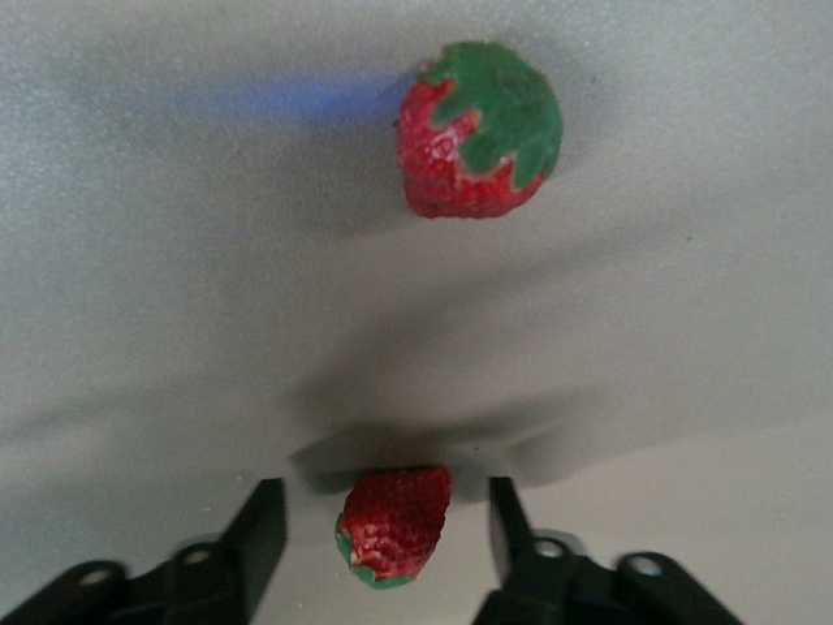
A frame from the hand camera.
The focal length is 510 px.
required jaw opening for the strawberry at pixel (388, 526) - 29 millimetres.
